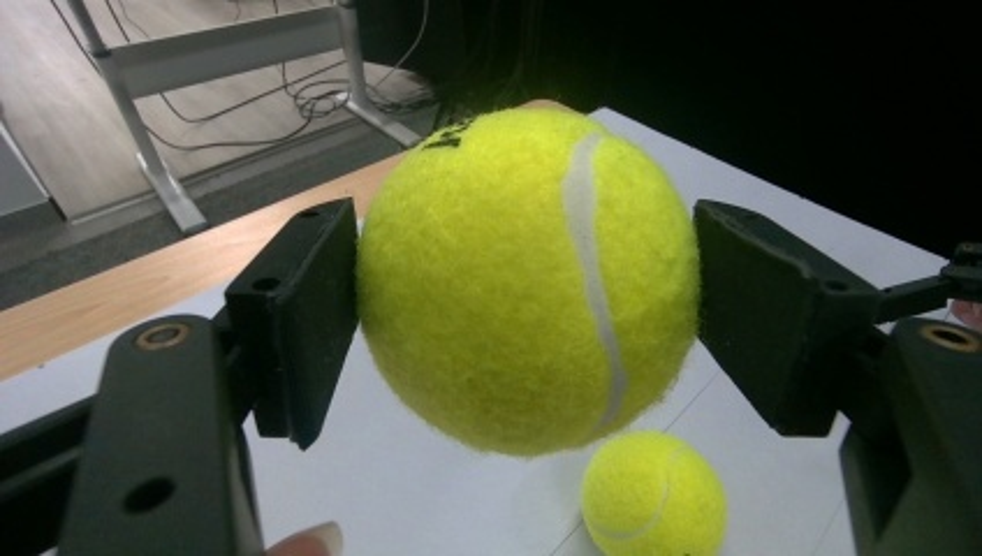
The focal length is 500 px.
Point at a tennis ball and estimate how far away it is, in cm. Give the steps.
Location: (651, 496)
Edge pixels: (582, 493), (723, 493)
Apparent size = 723 − 582 = 141 px
Real size ≈ 6.3 cm
Depth = focal length × real size / apparent size = 500 × 6.3 / 141 = 22.3 cm
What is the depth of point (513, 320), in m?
0.07
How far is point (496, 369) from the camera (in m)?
0.07
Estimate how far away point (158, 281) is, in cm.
41.4
